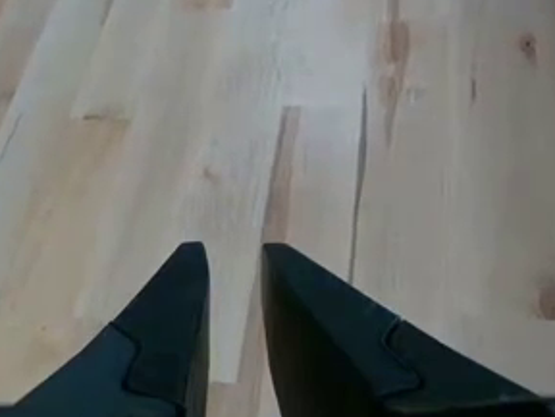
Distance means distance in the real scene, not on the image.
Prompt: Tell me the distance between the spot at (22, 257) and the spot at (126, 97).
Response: about 114mm

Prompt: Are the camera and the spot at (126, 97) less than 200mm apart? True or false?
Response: false

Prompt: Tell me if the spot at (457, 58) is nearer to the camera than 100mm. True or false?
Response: false

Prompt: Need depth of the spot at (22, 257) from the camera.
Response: about 323mm

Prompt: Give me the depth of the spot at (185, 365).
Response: about 66mm

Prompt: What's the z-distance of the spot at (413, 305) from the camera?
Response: about 285mm

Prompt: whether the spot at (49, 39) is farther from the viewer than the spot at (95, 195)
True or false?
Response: true

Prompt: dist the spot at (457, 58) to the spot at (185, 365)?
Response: about 319mm

